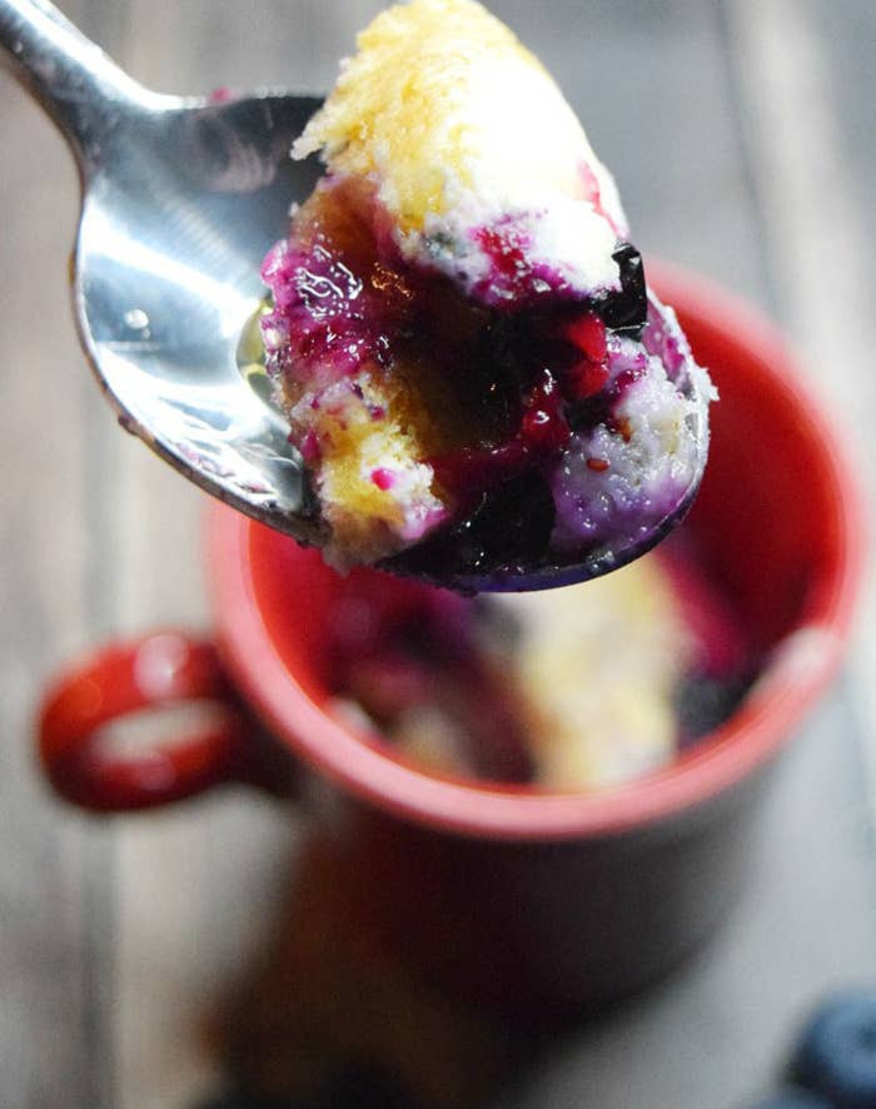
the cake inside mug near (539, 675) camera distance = 30.2 centimetres
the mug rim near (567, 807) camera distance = 25.8 centimetres
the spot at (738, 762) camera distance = 26.0 centimetres
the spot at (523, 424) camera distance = 21.4 centimetres
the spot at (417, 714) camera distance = 30.0 centimetres
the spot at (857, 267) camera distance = 38.5 centimetres
